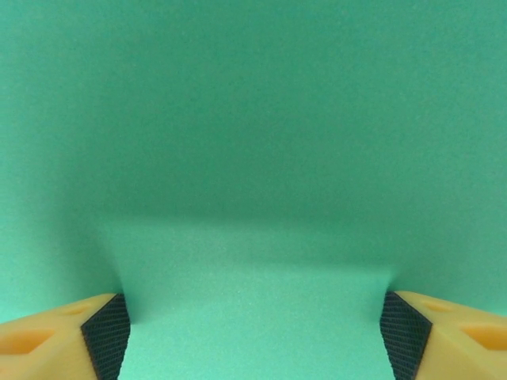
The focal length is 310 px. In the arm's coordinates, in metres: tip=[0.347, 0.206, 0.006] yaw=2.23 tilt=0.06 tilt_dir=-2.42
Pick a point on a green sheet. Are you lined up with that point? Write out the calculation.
Green sheet: pixel (249, 166)
Going straight down, the gripper lands at: (254, 308)
Error right in the image: about -0.001 m
Error up in the image: about 0.046 m
Image right, in the arm's axes = (cos(yaw), sin(yaw)) = (cos(2.23), sin(2.23)) = (-0.612, 0.790)
Image up, in the arm's axes = (-sin(yaw), cos(yaw)) = (-0.790, -0.612)
Move = error right * image right + error up * image up = -0.001 * (-0.612, 0.790) + 0.046 * (-0.790, -0.612) = (-0.036, -0.029) m
Target = tip + move = (0.347, 0.206) + (-0.036, -0.029) = (0.311, 0.177) m
Length of the move = sqrt((-0.036)^2 + (-0.029)^2) = 0.046 m
Lined up (within 0.02 m)? 0.046 >= 0.02, so no
